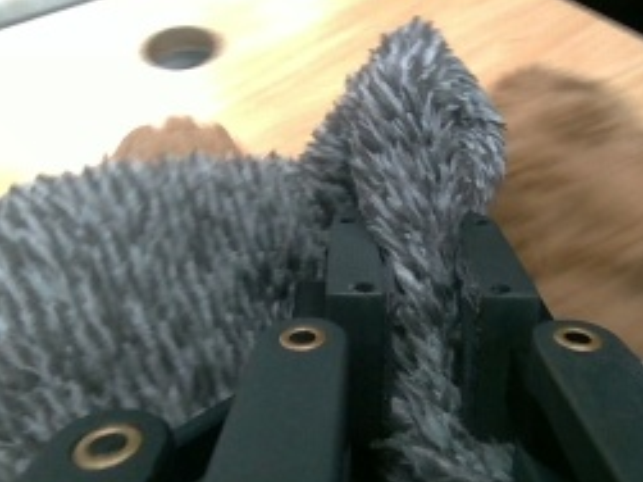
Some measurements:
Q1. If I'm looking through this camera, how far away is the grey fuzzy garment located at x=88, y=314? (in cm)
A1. Approximately 10.0 cm.

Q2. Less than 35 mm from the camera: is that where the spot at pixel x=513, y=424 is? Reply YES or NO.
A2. NO.

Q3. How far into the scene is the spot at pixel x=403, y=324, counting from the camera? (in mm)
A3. Approximately 90 mm.

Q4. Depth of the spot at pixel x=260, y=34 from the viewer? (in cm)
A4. Approximately 37.4 cm.

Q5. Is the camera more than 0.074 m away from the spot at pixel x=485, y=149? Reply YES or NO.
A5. YES.

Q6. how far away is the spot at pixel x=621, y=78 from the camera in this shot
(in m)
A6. Approximately 0.340 m.

